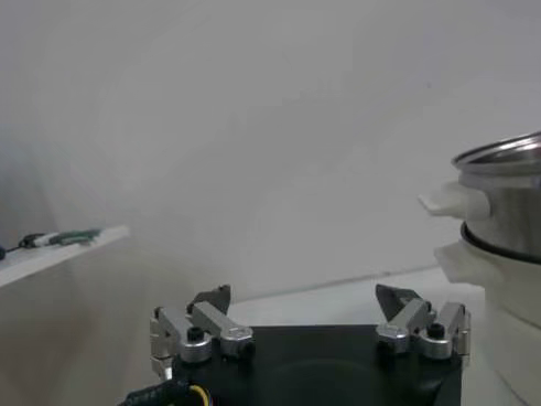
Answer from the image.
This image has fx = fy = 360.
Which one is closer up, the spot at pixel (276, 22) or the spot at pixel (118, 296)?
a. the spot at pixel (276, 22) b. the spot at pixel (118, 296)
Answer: a.
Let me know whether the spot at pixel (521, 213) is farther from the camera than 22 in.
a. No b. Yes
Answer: a.
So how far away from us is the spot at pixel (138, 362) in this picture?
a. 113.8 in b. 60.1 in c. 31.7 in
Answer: c.
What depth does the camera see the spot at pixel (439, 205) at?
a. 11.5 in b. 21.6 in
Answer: a.
